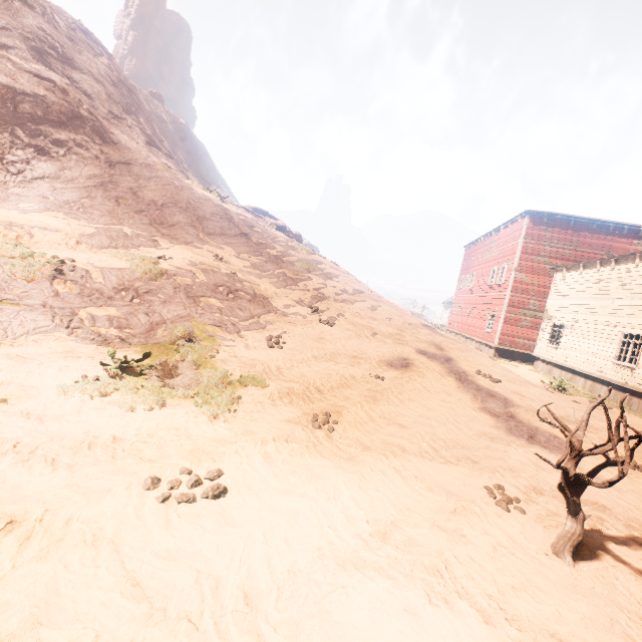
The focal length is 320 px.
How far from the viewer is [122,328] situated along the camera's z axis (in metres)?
7.88

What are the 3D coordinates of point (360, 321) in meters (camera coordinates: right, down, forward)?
(1.58, 0.02, 12.80)

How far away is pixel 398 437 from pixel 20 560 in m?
5.18

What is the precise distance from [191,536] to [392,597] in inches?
73.2

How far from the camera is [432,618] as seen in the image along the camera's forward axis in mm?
2631

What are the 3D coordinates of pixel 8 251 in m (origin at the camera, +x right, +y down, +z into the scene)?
(-7.79, -1.74, 8.00)

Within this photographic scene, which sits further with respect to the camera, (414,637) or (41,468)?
(41,468)

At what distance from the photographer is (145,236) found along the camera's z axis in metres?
12.6

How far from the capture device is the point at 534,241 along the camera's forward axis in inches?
931

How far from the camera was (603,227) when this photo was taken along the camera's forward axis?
75.2 feet

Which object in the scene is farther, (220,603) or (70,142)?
(70,142)

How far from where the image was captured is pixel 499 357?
80.9 ft

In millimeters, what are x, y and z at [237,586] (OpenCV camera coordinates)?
(-664, 2102, 2543)

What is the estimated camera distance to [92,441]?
161 inches

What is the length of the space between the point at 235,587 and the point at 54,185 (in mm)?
16202

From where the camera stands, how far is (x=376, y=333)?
12.1 meters

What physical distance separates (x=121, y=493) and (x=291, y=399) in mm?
3769

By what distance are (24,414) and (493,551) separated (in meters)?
6.15

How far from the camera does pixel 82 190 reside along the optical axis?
13.2m

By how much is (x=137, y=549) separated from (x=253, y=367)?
5.50 metres

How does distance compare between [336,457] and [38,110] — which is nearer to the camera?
[336,457]

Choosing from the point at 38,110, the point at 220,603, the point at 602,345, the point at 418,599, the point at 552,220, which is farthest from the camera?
the point at 552,220

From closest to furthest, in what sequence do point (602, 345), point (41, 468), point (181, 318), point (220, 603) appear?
point (220, 603)
point (41, 468)
point (181, 318)
point (602, 345)
